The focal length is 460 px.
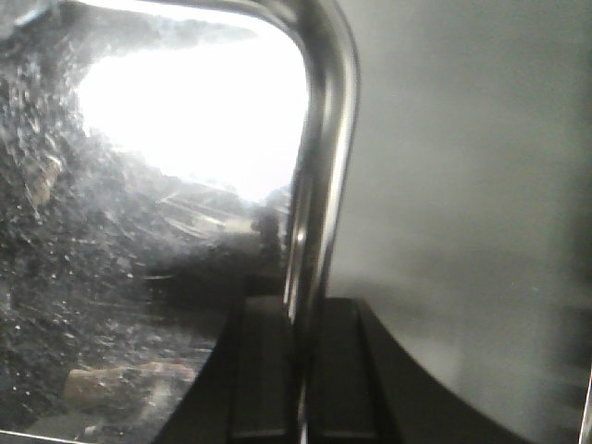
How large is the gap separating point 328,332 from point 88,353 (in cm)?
8.5

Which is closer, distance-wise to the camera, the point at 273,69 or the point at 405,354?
the point at 405,354

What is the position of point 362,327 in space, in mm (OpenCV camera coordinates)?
(14, 25, 96)

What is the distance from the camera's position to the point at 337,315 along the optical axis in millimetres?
100

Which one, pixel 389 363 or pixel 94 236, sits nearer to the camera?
pixel 389 363

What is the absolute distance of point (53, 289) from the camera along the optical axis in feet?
0.450

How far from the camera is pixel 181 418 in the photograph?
0.069 m

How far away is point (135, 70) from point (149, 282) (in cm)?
6.0

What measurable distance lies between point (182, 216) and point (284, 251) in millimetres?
31

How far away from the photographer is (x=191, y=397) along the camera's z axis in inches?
2.96

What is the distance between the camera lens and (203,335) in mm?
139

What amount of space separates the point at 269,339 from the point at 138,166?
6.5 centimetres

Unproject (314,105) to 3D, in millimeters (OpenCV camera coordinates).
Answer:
(5, -28, 127)

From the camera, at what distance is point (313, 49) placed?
0.127 m

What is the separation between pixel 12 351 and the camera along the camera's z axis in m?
0.140

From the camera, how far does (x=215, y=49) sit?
12.3cm

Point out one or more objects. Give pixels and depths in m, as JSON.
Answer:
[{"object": "tray", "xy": [140, 232], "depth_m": 0.133}]

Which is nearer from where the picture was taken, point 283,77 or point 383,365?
point 383,365
